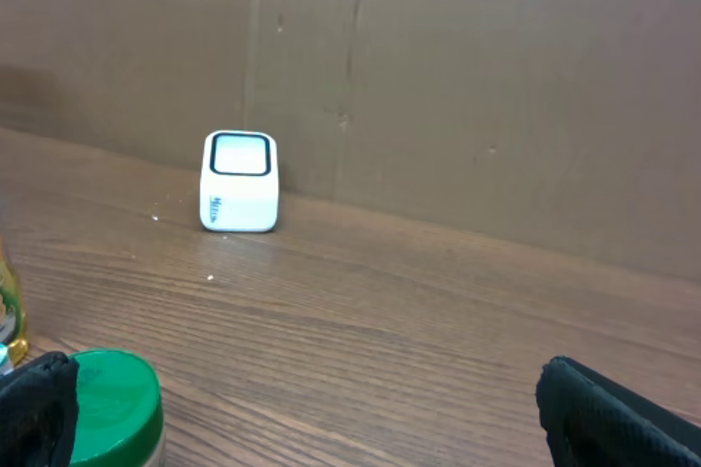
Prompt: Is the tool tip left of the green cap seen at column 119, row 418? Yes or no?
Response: No.

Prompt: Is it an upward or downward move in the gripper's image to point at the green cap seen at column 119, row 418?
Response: down

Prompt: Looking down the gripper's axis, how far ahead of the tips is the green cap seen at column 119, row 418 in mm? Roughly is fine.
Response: 75

